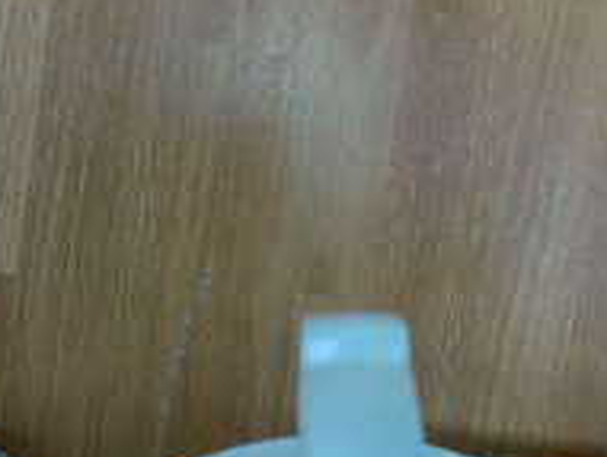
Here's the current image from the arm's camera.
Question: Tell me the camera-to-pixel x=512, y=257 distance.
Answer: The estimated depth of pixel x=512, y=257 from the camera is 237 millimeters.

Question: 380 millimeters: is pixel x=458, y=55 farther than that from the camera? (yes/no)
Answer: No.

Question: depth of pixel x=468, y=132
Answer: Measured from the camera, pixel x=468, y=132 is 233 millimeters away.

